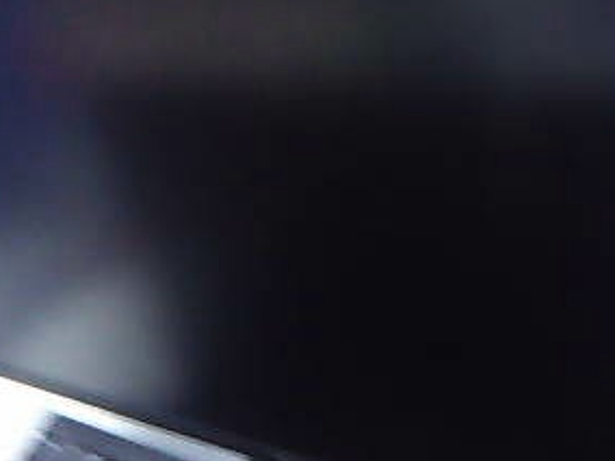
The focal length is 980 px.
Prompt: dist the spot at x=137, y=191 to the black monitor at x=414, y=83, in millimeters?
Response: 153 mm

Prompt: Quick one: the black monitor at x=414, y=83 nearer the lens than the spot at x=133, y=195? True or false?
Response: True

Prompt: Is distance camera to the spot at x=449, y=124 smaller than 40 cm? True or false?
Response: True

